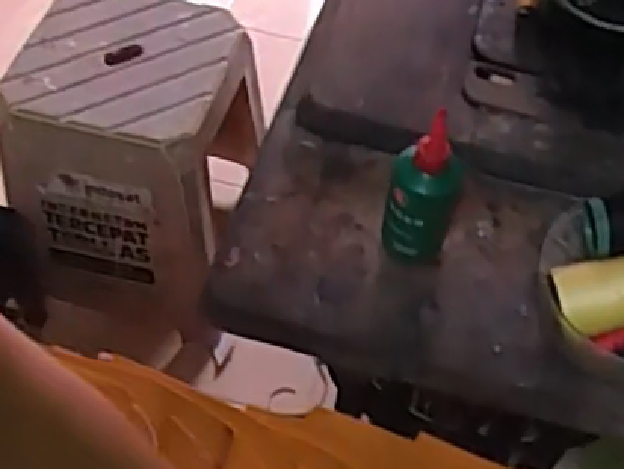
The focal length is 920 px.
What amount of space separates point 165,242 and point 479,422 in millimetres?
763

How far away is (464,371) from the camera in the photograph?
0.58m

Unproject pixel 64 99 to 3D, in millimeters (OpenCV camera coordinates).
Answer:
(-323, -175, 1201)

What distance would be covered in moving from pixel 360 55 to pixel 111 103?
556mm

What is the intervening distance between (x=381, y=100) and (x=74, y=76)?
0.66m

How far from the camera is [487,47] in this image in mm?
730

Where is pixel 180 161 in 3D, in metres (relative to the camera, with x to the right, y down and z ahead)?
(-0.165, -0.091, 1.159)

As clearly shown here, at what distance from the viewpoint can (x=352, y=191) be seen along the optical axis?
655 mm

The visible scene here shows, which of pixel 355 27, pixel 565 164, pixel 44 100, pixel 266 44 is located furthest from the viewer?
pixel 266 44

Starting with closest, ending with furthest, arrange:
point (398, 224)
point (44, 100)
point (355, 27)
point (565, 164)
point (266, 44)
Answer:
point (398, 224), point (565, 164), point (355, 27), point (44, 100), point (266, 44)

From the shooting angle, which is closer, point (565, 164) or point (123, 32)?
point (565, 164)

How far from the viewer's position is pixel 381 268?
627 millimetres

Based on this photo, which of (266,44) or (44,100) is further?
(266,44)

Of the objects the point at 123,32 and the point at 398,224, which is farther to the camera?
the point at 123,32

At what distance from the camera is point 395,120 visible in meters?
0.68

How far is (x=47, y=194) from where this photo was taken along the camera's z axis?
1270 millimetres

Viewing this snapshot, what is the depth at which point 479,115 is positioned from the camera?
68.4cm

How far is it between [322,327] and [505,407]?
12.5 centimetres

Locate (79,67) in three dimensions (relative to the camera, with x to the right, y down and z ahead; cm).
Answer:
(-31.4, -22.4, 124.7)

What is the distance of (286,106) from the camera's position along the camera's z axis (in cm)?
69.6

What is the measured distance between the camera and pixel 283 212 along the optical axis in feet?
2.12

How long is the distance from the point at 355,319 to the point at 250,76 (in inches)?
30.60

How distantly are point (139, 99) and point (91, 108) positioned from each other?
0.06 meters
